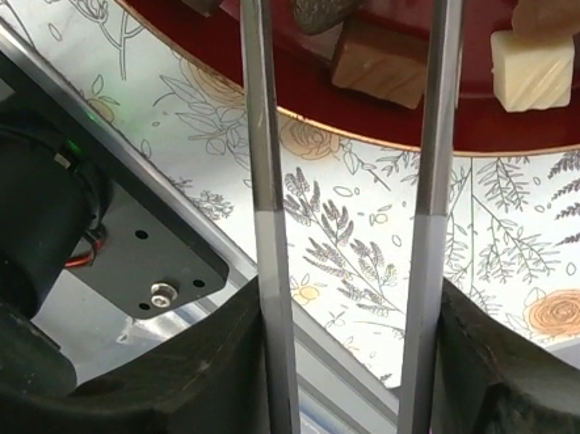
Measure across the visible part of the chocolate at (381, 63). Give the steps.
Real size ≈ 2.3 cm
Edge pixels: (372, 95), (392, 31)
Size in the image = √((392 - 372)² + (95 - 31)²) = 67 px
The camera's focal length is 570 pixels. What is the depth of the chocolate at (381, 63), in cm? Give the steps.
Depth = focal length · real size / size in the image = 570 · 2.3 / 67 = 19.6 cm
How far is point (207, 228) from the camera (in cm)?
27.9
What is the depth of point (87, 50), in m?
0.217
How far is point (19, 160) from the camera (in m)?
0.216
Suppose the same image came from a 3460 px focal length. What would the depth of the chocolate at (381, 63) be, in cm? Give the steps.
Depth = focal length · real size / size in the image = 3460 · 2.3 / 67 = 118.8 cm
